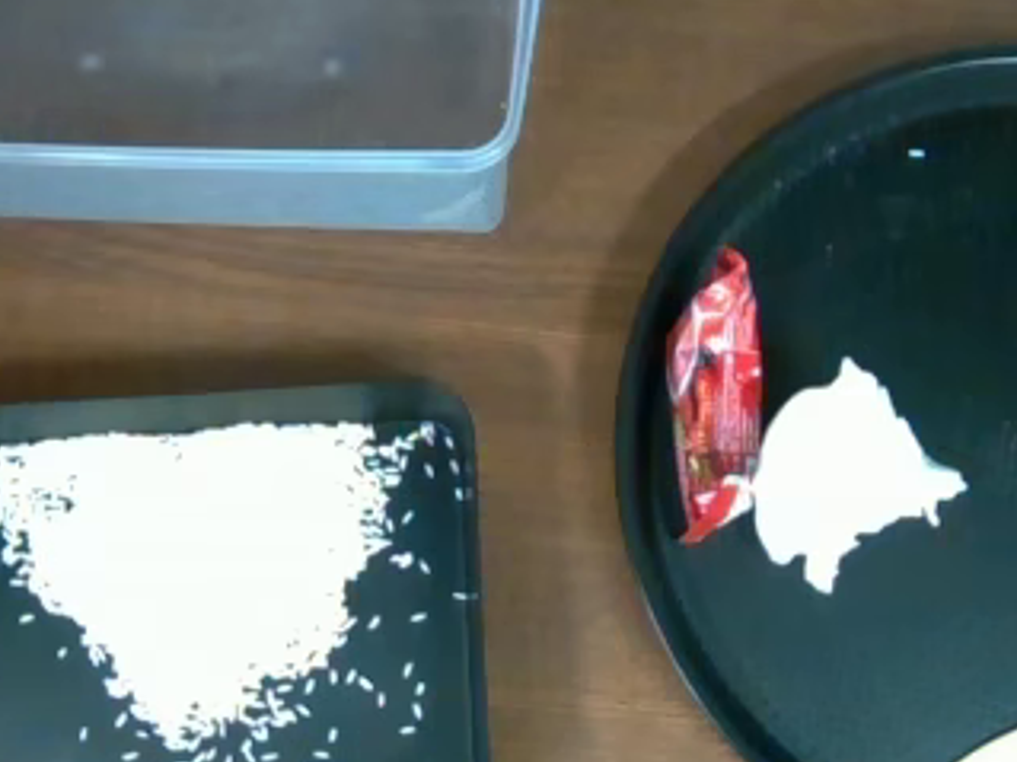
Question: Given a maximum jaw aperture of 7 centimeters, is the red snack wrapper narrow enough to be grasped between the jaws?
Answer: yes

Question: Without touching the camera, which way should the red snack wrapper be moved sideways so that it's centred horizontally in the frame?
Answer: left

